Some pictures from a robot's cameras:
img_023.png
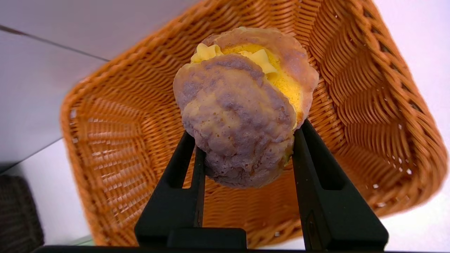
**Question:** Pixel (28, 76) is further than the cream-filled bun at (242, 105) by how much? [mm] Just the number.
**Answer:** 105

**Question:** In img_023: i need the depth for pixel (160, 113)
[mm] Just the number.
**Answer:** 291

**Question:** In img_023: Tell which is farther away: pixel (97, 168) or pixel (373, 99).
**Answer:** pixel (97, 168)

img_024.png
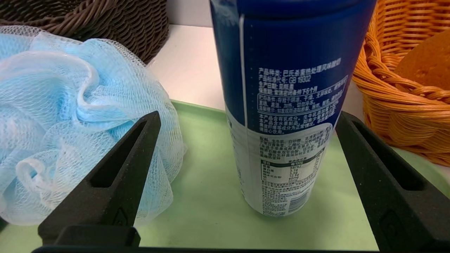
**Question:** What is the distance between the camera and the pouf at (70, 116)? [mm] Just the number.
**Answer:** 118

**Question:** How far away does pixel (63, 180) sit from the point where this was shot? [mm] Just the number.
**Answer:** 105

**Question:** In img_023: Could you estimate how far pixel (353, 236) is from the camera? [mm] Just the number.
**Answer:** 67

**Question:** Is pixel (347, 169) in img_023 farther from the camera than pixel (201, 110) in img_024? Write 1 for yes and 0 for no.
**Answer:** 0

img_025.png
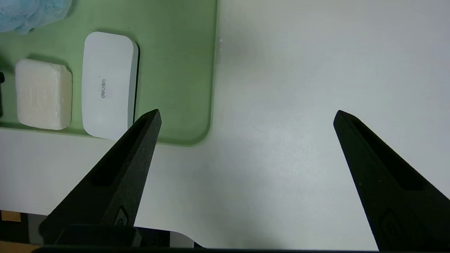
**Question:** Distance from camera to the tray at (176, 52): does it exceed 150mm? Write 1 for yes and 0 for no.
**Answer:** 1

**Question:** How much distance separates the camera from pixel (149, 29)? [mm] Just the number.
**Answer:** 290

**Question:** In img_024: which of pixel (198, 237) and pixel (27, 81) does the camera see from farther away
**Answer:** pixel (198, 237)

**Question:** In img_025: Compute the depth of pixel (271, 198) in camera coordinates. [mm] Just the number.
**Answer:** 318

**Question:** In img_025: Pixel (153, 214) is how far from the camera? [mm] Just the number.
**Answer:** 333

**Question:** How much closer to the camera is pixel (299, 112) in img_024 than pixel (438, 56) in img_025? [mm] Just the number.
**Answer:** 204

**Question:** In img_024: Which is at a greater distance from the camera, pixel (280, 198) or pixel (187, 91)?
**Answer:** pixel (187, 91)

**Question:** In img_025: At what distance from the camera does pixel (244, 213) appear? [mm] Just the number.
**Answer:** 324

